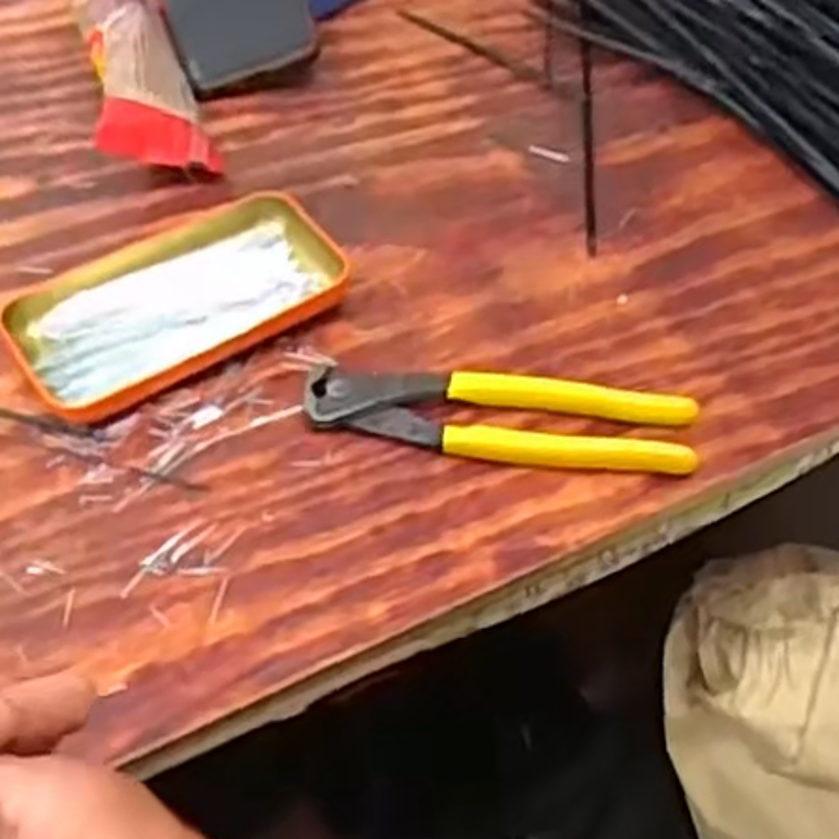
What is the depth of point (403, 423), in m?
0.49
